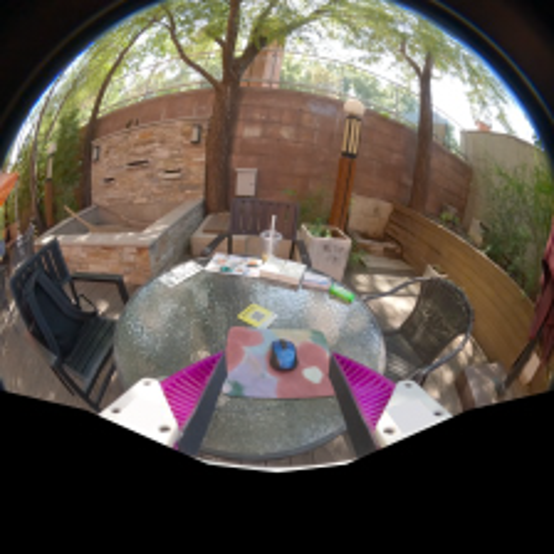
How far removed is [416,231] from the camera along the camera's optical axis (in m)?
2.804

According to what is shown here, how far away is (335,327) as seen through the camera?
0.599 meters

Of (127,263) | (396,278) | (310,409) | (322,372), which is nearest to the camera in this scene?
(310,409)

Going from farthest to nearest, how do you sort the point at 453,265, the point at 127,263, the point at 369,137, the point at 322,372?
the point at 369,137
the point at 453,265
the point at 127,263
the point at 322,372

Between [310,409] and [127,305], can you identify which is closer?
[310,409]

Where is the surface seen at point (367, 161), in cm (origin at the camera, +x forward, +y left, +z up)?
(319.3, -158.5, 201.7)

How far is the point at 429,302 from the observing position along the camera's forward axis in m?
0.953

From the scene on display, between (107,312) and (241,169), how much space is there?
2.776 metres

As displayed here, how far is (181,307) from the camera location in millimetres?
593

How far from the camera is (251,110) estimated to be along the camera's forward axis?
8.871 feet

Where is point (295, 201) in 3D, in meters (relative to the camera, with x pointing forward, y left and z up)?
(3.548, -0.310, 1.279)

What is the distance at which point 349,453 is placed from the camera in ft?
2.546

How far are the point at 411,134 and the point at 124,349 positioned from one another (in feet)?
15.787

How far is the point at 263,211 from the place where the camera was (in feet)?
4.807

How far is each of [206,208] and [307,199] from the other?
5.527 ft

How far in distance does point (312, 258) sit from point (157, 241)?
4.883ft

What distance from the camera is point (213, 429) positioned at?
1.020 ft

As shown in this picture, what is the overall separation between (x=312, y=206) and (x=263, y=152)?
4.036 ft

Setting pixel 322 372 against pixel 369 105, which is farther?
pixel 369 105

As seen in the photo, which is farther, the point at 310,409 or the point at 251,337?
the point at 251,337

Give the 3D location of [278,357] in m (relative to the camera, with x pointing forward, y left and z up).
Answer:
(0.453, -0.002, -0.178)

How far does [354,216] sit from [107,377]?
3915 millimetres

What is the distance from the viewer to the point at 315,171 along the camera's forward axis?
129.99 inches
